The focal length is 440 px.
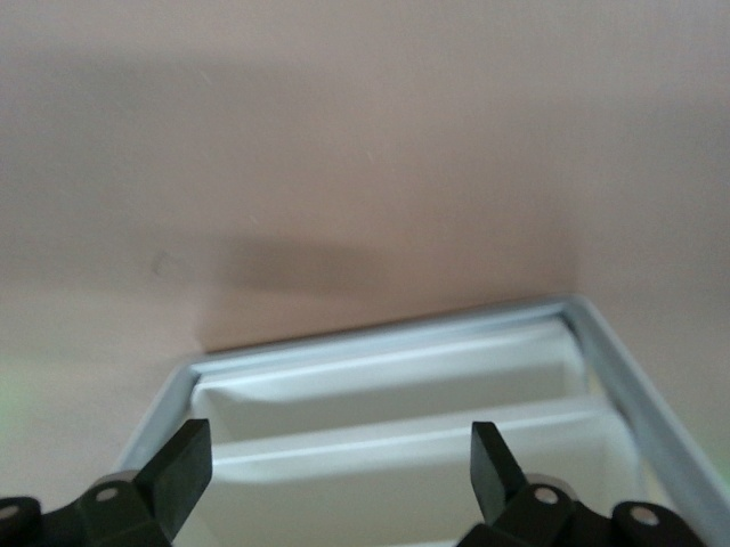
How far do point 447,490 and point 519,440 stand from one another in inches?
2.23

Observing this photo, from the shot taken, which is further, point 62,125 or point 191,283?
point 191,283

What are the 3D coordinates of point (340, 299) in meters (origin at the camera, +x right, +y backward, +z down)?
(-0.019, -0.297, 0.014)

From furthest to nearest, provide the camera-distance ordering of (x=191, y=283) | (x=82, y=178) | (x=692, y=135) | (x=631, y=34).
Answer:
(x=191, y=283) > (x=82, y=178) > (x=692, y=135) > (x=631, y=34)

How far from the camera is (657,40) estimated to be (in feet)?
0.688

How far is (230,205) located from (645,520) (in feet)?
0.798

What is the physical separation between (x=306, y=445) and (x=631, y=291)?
22.3 centimetres

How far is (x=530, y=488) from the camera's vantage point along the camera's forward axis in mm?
109

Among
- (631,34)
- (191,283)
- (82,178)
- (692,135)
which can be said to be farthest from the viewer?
(191,283)

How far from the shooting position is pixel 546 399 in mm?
299

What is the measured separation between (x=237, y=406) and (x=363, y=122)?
0.212 metres

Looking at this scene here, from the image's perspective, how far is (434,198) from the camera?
0.844 ft

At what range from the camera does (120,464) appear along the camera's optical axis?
0.798ft

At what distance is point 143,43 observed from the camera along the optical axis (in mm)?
223

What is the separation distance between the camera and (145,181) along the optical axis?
262 mm

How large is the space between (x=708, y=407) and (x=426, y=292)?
0.238 metres

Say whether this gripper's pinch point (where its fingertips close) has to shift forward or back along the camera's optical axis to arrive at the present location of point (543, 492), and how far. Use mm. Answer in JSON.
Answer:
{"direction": "back", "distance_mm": 59}

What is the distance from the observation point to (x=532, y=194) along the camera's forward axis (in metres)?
0.253

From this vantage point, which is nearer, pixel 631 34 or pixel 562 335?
pixel 631 34

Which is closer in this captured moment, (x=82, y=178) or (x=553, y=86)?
(x=553, y=86)

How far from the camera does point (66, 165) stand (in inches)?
10.20

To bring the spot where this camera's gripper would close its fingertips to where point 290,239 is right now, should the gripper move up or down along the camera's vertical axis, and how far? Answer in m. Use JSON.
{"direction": "up", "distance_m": 0.086}

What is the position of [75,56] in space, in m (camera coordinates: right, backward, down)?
(-0.152, -0.228, -0.115)

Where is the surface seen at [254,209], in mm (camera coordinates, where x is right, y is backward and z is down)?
(-69, -267, -42)

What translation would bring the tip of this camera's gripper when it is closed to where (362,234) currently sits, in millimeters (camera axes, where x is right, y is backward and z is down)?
(6, -107, -89)

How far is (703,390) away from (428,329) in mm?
213

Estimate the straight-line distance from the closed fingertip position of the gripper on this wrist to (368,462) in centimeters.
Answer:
8.9
